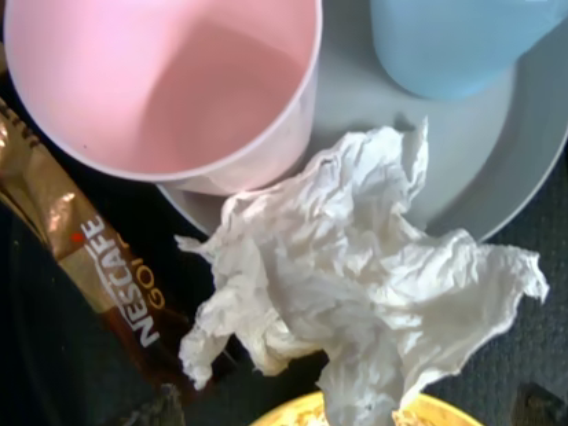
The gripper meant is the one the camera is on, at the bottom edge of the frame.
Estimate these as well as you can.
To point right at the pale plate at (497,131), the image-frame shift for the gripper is up.
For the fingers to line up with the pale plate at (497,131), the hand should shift 6.4 cm right.
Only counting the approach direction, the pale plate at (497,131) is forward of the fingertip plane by 12.4 cm.
